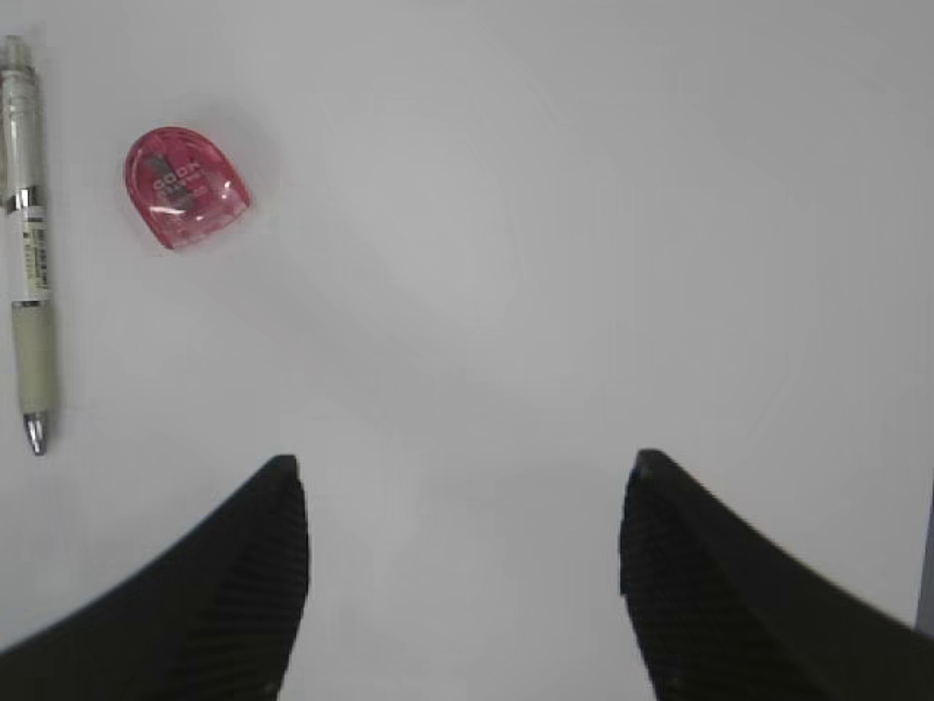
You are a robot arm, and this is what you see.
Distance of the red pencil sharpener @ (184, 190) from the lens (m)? about 0.265 m
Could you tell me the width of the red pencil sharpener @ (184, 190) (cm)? about 3.7 cm
